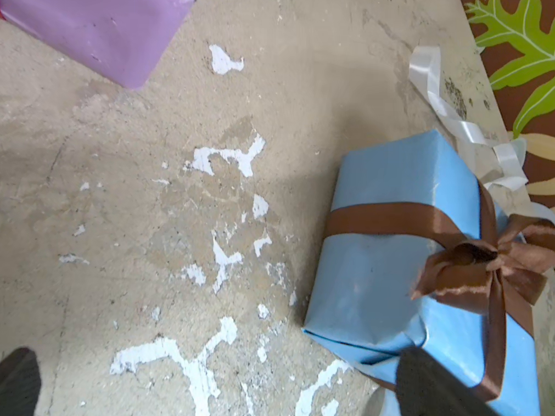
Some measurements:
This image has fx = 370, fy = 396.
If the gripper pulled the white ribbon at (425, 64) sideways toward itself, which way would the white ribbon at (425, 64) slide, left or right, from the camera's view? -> left
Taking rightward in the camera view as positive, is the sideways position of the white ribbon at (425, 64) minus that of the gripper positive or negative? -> positive
